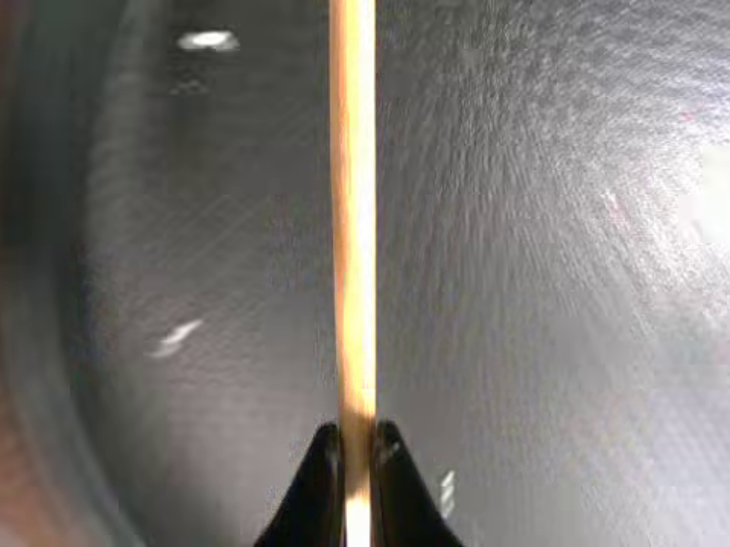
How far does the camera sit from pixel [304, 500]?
6.4 centimeters.
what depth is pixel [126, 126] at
11.4 centimeters.
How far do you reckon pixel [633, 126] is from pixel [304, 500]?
11.7 centimeters.
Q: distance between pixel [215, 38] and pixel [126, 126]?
2.9 centimeters.
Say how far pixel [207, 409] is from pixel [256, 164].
7.3 centimeters.
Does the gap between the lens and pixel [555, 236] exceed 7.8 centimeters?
Yes.
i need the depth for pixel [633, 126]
12.4 centimeters.
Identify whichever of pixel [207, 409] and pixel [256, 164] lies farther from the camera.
Pixel [207, 409].
